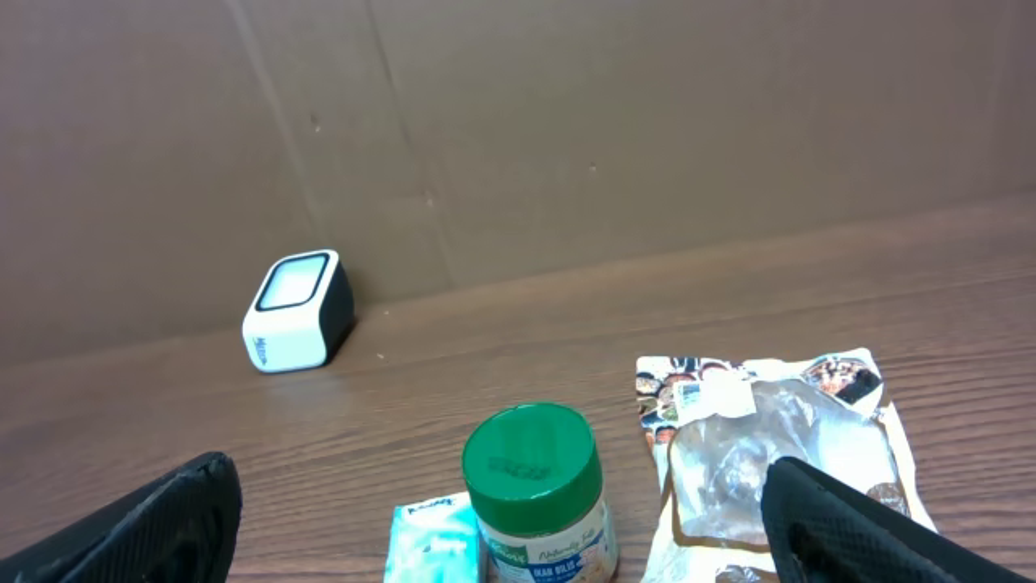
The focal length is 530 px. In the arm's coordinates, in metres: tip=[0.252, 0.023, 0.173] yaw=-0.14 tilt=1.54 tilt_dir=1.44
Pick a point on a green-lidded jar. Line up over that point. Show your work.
Green-lidded jar: at (538, 485)
Where the gripper would land: below the picture
Error right in the picture ~ -0.013 m
Error up in the picture ~ 0.096 m
Picture right, in the arm's axes = (cos(yaw), sin(yaw)) = (cos(-0.14), sin(-0.14)) = (0.990, -0.140)
Picture up, in the arm's axes = (-sin(yaw), cos(yaw)) = (0.140, 0.990)
Move = error right * picture right + error up * picture up = -0.013 * (0.990, -0.140) + 0.096 * (0.140, 0.990) = (0.001, 0.097) m
New position = tip + move = (0.252, 0.023) + (0.001, 0.097) = (0.253, 0.120) m
Length of the move = sqrt(0.001**2 + 0.097**2) = 0.097 m
Lined up before the move (within 0.02 m)? 0.097 >= 0.02, so no
